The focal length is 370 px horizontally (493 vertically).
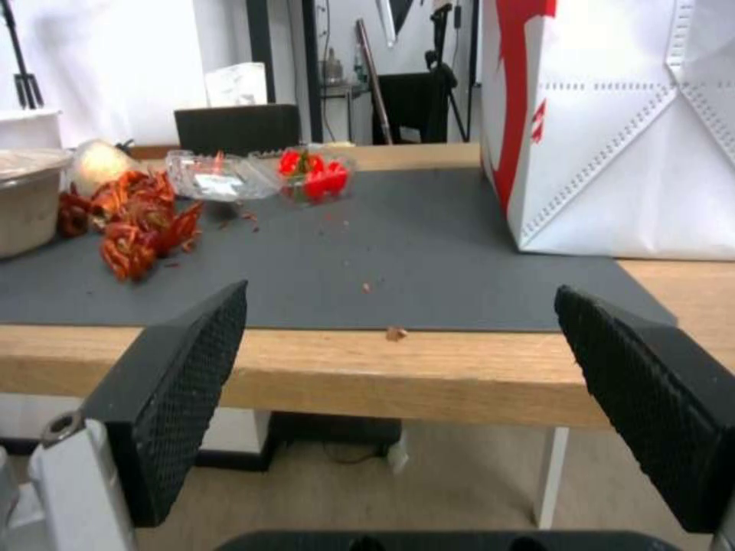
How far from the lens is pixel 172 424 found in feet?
0.25

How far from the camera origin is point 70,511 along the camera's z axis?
0.189ft

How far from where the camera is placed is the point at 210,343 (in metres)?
0.09

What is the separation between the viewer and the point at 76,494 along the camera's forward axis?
59mm

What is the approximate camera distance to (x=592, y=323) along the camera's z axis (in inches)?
4.01

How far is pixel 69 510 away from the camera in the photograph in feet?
0.19

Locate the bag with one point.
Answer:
(613, 129)

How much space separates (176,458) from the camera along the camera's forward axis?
79 mm

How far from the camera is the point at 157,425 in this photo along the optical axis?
0.07 metres
